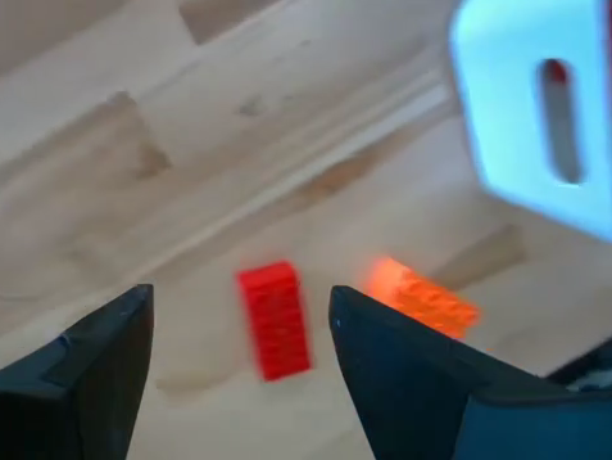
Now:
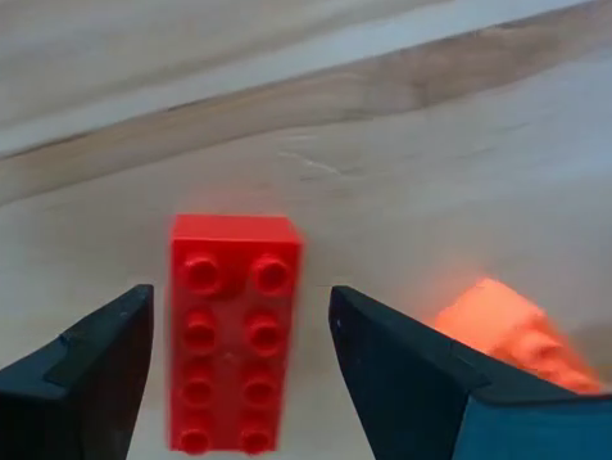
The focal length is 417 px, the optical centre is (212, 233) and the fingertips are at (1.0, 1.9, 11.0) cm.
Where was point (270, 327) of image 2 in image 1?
[296, 314]
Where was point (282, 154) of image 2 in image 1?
[277, 233]
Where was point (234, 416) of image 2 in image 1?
[291, 357]
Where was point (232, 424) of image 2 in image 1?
[291, 361]
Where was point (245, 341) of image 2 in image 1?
[288, 323]
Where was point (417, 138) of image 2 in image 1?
[334, 207]
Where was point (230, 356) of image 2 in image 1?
[284, 332]
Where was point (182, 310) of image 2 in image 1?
[256, 317]
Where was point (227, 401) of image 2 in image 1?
[288, 352]
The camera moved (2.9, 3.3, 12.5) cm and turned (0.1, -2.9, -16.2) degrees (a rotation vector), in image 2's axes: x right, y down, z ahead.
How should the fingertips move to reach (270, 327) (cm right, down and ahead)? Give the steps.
Match in image 1: (296, 314)
Lens distortion: small, but there's too little parallax to triangulate reliably
Depth by eye ≈ 9.6 cm
Right of the camera = (x - centre x) * depth / focal length = (270 - 212) * 9.6 / 417 = 1.3 cm
Down from the camera = (y - centre y) * depth / focal length = (327 - 233) * 9.6 / 417 = 2.2 cm
Offset = (right, down, depth) - fingertips = (1.3, 2.2, 9.6) - (1.0, 1.9, 11.0) = (0.3, 0.3, -1.4) cm
Would the fingertips close on that exact spot? yes
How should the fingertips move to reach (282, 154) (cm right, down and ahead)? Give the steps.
Match in image 1: (277, 233)
Lens distortion: small
Without the rotation = (277, 233) rotated by (-0.1, 2.9, 16.2) degrees = (296, 255)
Disparity in y = 255 - 154 = 101 px
Pixels from centre = 255 - 233 = 22 px
Depth = (focal length * move down - pixels from centre * move ahead) / disparity = (417 * 3.3 - 22 * 12.5) / 101 = (1376.1 - 275) / 101 = 1101.1 / 101 = 10.9 cm
Right of the camera = (x - centre x) * depth / focal length = (282 - 212) * 10.9 / 417 = 1.8 cm
Down from the camera = (y - centre y) * depth / focal length = (154 - 233) * 10.9 / 417 = -2.1 cm
Offset = (right, down, depth) - fingertips = (1.8, -2.1, 10.9) - (1.0, 1.9, 11.0) = (0.8, -4.0, -0.1) cm
Would the fingertips close on that exact spot? no
